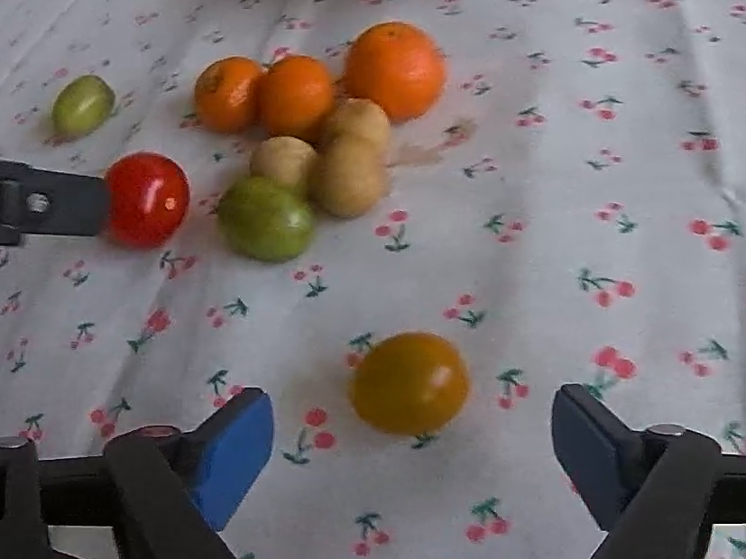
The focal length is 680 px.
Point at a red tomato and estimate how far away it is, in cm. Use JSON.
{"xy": [145, 186], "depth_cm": 23.5}
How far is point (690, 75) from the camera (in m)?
0.274
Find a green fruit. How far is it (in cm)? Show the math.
Position in the image: (266, 222)
Edge pixels: (247, 255), (283, 187)
Span in pixels = √((283 - 247)² + (255 - 187)²) = 77 px
Real span ≈ 2.6 cm
Distance from the camera = focal length × real span / span in pixels = 680 × 2.6 / 77 = 23.0 cm
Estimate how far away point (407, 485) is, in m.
0.174
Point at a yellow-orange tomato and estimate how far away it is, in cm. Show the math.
Position in the image: (411, 385)
Edge pixels: (351, 383), (468, 383)
Span in pixels = 468 - 351 = 117 px
Real span ≈ 3.2 cm
Distance from the camera = focal length × real span / span in pixels = 680 × 3.2 / 117 = 18.6 cm
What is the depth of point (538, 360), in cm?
19.4
